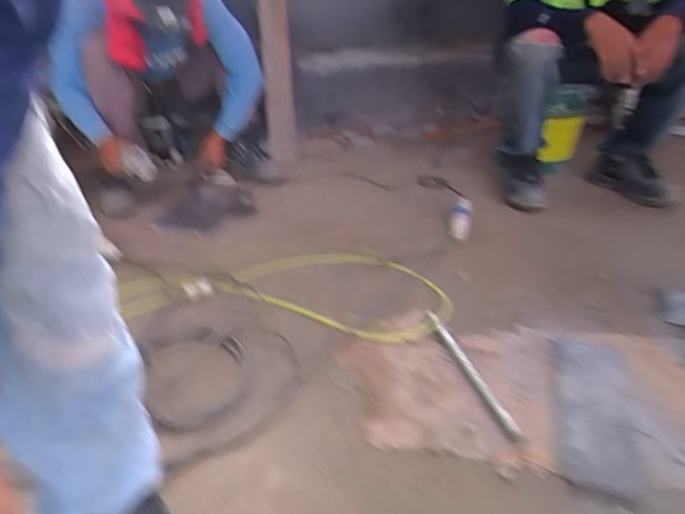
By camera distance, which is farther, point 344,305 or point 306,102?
point 306,102

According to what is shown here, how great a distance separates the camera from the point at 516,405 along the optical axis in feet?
2.598

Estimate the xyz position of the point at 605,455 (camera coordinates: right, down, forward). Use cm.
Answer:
(40.0, 30.1, 68.8)

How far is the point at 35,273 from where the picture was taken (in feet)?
1.032

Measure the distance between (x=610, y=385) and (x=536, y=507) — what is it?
29.7 cm

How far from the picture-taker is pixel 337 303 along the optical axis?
1059 millimetres

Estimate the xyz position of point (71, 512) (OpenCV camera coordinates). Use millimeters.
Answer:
(-260, 245, 435)

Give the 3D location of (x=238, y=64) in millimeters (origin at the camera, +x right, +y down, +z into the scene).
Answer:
(-331, -614, 1445)

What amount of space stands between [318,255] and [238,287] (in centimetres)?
24.9

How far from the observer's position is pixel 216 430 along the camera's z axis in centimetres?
75.7

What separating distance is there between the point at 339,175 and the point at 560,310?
37.10 inches

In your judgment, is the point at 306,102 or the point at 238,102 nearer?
the point at 238,102

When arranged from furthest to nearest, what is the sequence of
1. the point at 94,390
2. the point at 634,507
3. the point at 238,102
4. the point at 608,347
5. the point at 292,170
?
the point at 292,170, the point at 238,102, the point at 608,347, the point at 634,507, the point at 94,390

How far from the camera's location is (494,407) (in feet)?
2.542

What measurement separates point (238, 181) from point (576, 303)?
1.120m

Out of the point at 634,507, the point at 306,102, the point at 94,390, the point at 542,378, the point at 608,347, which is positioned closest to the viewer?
the point at 94,390

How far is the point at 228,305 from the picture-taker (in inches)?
40.49

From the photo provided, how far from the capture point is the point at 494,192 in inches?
59.58

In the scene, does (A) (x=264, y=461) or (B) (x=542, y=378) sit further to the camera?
(B) (x=542, y=378)

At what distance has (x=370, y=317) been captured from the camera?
1001 mm

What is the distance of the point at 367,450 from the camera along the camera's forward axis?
0.728 meters

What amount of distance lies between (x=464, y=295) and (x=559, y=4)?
0.824 meters

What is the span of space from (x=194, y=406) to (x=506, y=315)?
0.700m
